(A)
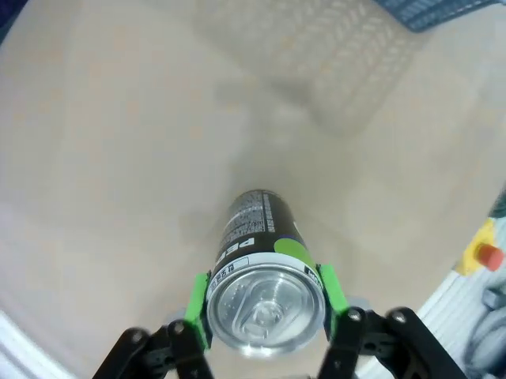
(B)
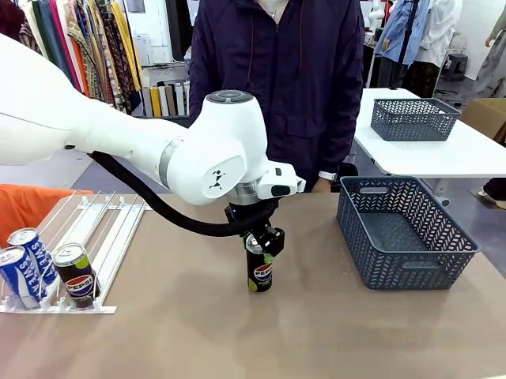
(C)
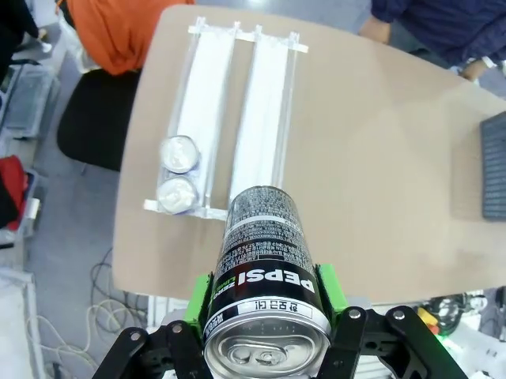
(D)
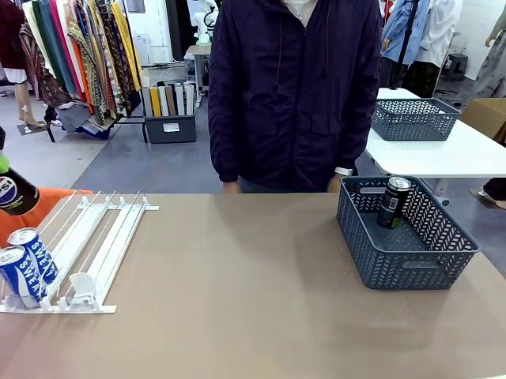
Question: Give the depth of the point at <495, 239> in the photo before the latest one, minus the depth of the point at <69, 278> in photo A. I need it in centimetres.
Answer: 35.0 cm.

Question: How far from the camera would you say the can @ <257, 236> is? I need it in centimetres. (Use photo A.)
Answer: 14.0 cm.

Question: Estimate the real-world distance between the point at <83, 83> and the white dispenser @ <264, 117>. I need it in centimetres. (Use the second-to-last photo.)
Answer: 87.5 cm.

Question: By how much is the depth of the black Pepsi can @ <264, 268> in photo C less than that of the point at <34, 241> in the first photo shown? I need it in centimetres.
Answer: 13.6 cm.

